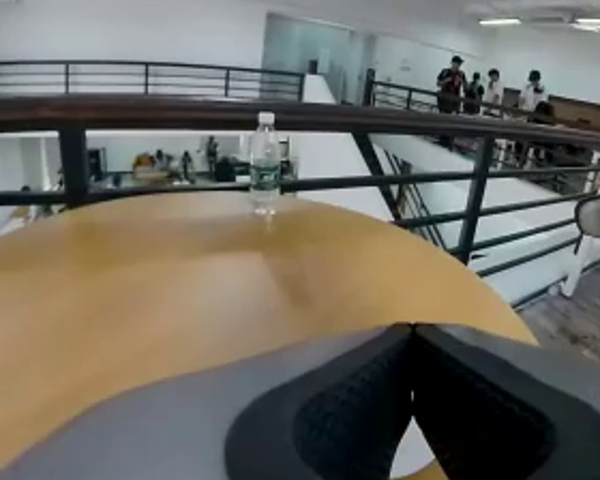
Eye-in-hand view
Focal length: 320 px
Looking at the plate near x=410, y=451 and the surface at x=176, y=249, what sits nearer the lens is the plate near x=410, y=451.
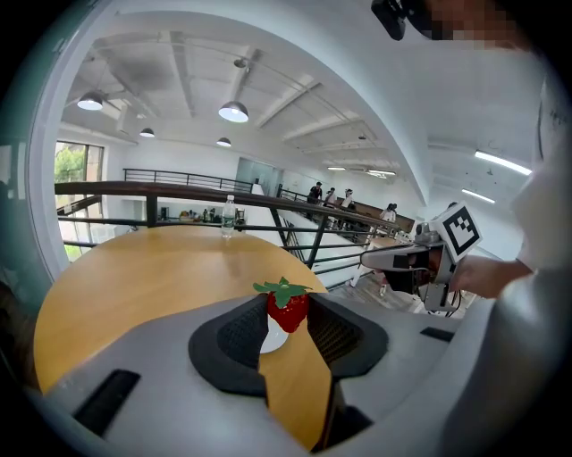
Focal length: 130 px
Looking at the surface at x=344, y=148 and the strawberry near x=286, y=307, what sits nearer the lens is the strawberry near x=286, y=307.
